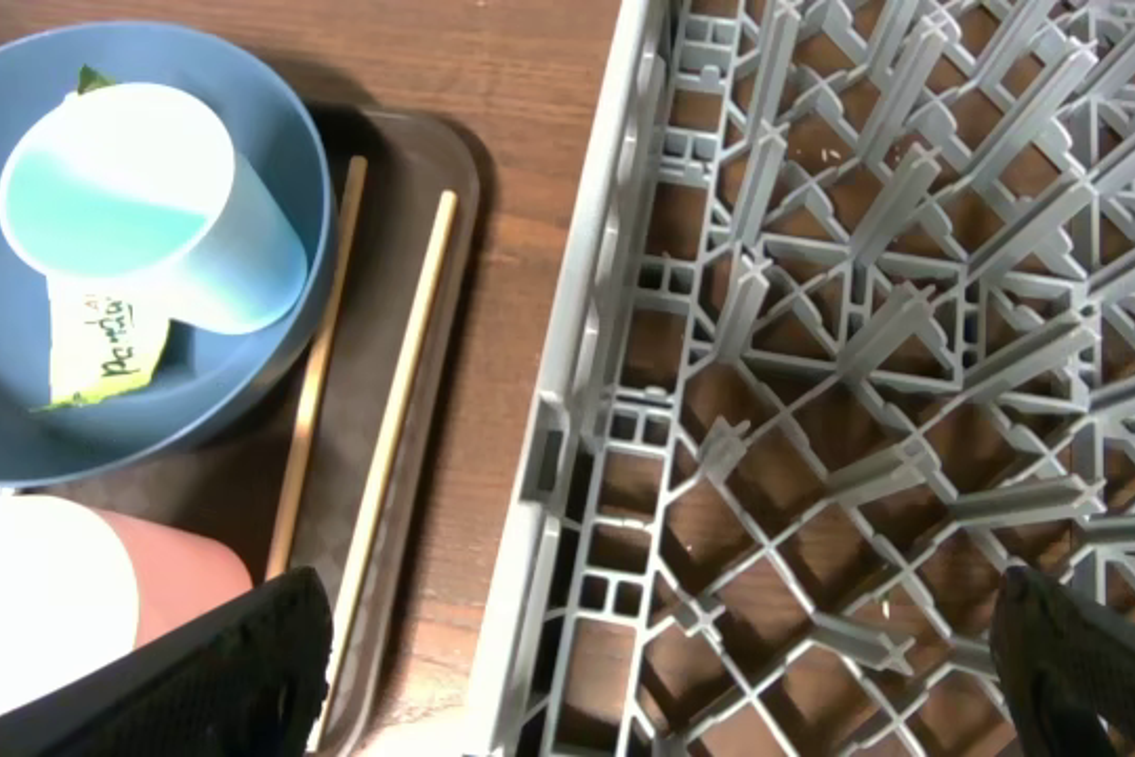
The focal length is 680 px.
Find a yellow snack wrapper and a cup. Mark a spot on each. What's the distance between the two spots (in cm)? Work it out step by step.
Yellow snack wrapper: at (110, 333), depth ≈ 28.9 cm
Cup: at (141, 217), depth ≈ 26.4 cm
Offset across the image ≈ 5.4 cm
Depth offset = 28.9 - 26.4 = 2.5 cm
Distance = √(offset across the image² + depth offset²) = √(5.4² + 2.5²) = 6.0 cm
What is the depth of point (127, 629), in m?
0.190
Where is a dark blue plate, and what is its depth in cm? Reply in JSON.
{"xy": [45, 448], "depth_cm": 27.0}
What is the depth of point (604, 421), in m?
0.274
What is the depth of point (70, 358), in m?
0.288
